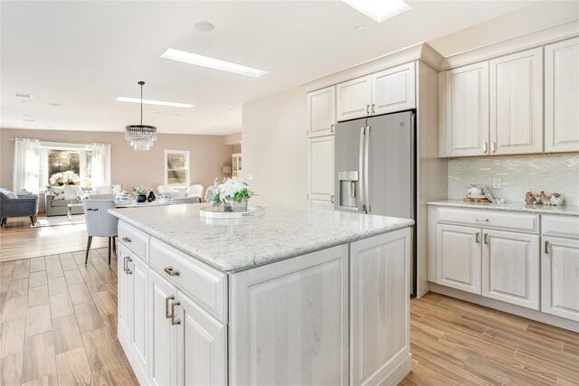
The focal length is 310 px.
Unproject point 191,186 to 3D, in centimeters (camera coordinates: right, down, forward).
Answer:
(-340, -22, 1065)

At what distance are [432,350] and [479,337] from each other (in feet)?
1.47

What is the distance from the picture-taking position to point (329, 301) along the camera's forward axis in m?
1.32

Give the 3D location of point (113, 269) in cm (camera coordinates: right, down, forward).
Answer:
(-222, 97, 388)

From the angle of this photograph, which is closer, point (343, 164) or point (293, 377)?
point (293, 377)

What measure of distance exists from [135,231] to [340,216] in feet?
3.99

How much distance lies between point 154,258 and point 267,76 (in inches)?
137

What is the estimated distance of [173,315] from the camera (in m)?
1.28

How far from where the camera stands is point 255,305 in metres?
1.05

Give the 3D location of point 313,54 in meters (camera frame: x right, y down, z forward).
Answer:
(0.28, -1.62, 3.60)

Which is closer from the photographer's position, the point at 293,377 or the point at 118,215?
the point at 293,377

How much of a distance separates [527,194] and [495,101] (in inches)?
35.0

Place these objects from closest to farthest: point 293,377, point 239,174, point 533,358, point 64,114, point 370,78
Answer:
point 293,377, point 533,358, point 370,78, point 64,114, point 239,174

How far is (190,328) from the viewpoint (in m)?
1.18

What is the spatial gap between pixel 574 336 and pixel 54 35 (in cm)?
515

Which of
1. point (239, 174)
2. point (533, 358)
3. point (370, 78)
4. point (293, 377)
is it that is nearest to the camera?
point (293, 377)

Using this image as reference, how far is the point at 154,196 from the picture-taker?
5.40 meters

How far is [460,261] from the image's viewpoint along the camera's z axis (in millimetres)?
2836

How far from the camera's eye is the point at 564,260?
2283 mm

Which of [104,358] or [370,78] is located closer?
[104,358]

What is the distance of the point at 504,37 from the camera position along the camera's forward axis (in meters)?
2.84

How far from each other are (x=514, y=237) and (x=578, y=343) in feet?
2.63

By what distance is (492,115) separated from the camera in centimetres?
280
